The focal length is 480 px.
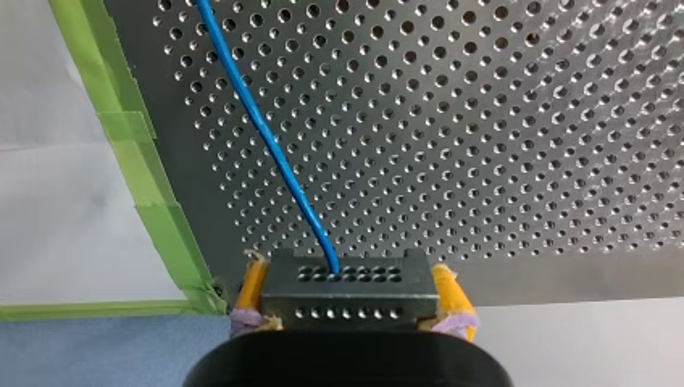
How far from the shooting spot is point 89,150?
16.37 inches

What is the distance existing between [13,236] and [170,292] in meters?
0.164

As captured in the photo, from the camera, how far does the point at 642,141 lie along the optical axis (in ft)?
1.174

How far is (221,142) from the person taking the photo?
0.394m

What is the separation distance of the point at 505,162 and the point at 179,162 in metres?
0.267

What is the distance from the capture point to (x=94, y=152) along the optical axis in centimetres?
41.6

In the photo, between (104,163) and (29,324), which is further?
(29,324)

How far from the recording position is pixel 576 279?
0.446 metres

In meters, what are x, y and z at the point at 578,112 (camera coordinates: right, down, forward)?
(0.168, -0.068, 0.349)

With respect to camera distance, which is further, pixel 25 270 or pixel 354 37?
pixel 25 270

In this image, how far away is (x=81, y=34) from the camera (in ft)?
1.152

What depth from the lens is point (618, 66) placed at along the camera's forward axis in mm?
327

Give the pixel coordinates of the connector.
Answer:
[347, 310]

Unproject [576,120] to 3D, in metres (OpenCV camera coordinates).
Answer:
(0.168, -0.063, 0.353)

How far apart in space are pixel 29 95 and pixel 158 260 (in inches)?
7.30

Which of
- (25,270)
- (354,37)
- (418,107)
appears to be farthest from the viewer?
(25,270)

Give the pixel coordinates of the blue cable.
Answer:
(266, 137)

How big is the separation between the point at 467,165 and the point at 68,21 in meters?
0.312

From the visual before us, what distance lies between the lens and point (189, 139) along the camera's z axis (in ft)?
1.299
